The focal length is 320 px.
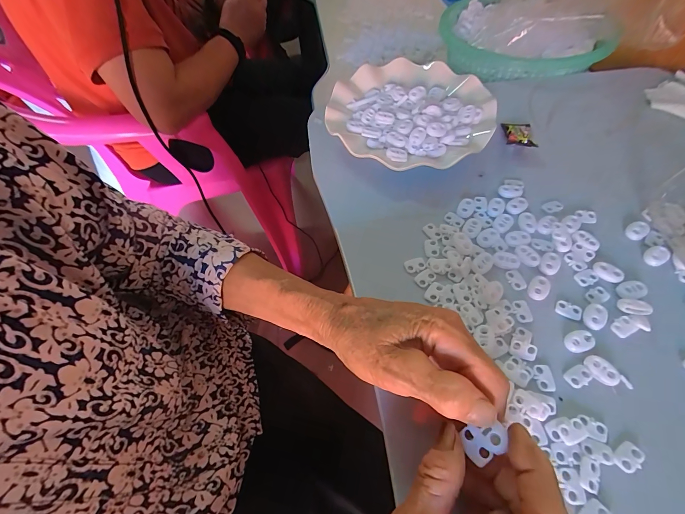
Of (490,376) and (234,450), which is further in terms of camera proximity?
(234,450)

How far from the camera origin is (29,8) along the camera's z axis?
47.1 cm

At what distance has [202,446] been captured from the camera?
0.913ft

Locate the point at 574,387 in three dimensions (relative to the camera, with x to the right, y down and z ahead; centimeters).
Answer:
(16.2, 9.1, 22.3)

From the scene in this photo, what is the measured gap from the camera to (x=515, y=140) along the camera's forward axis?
0.34 metres

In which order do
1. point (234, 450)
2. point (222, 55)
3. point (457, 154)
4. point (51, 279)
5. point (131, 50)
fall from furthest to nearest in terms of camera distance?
point (222, 55) > point (131, 50) > point (457, 154) > point (234, 450) > point (51, 279)

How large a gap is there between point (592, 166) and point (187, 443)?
480 mm

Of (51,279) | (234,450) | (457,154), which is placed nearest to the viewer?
(51,279)

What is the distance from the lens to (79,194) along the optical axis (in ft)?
0.74

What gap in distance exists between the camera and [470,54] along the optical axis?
443 mm

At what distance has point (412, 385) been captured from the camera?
0.552 ft

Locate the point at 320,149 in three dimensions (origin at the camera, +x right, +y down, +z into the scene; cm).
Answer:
(-2.6, -12.4, 36.9)

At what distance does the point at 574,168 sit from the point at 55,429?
466 mm

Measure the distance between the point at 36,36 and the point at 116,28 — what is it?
0.19 m

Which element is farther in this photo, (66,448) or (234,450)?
(234,450)

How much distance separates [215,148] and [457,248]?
1.819ft

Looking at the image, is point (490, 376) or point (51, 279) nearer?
point (490, 376)

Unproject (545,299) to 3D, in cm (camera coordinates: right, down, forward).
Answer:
(16.4, 3.4, 25.7)

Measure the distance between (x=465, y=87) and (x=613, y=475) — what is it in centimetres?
37.7

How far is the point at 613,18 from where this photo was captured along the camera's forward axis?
1.328ft

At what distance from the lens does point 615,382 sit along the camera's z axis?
22.2 centimetres

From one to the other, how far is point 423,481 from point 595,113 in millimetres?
436

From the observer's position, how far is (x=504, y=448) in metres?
0.16
